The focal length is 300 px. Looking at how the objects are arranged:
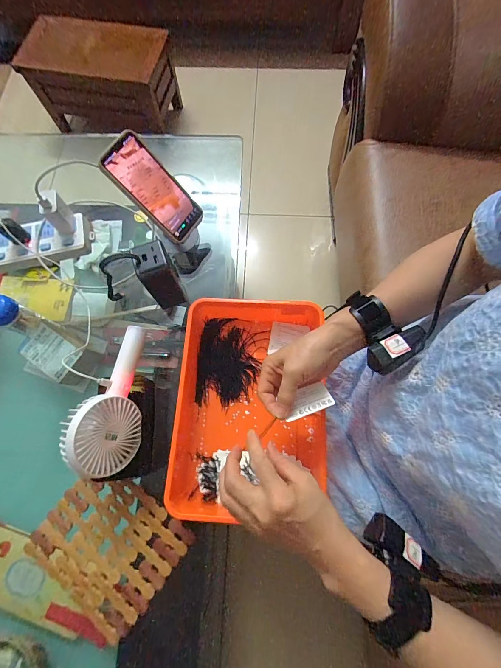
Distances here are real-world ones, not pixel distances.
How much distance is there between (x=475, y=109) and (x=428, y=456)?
0.839 m

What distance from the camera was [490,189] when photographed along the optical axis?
0.693 m

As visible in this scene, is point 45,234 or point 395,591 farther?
point 45,234

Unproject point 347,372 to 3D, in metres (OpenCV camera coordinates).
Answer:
(0.159, 0.064, 0.498)

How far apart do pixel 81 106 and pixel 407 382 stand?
174.3 centimetres

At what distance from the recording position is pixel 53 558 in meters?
0.437

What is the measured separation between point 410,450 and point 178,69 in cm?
184.4

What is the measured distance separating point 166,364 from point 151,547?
35.5 cm

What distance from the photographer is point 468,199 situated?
0.691 meters

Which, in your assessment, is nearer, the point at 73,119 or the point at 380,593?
the point at 380,593

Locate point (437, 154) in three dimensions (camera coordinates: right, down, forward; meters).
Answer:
(0.476, -0.457, 0.768)

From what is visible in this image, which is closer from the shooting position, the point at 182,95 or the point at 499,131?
the point at 499,131

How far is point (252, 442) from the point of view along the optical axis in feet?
1.040

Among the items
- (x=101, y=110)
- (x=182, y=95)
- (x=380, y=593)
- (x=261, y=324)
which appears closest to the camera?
(x=380, y=593)

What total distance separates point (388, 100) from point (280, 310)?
23.16 inches

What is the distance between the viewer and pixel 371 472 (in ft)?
1.413

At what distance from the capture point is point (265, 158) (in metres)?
1.285

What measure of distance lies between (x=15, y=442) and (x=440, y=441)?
2.661 ft

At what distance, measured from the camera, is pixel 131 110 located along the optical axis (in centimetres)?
138.3

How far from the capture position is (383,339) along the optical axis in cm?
35.3

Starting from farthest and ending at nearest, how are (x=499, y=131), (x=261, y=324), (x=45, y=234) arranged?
1. (x=499, y=131)
2. (x=45, y=234)
3. (x=261, y=324)

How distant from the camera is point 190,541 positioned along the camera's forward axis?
0.436 m

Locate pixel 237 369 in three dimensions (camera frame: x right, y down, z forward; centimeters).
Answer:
(-2.2, 6.0, 50.8)
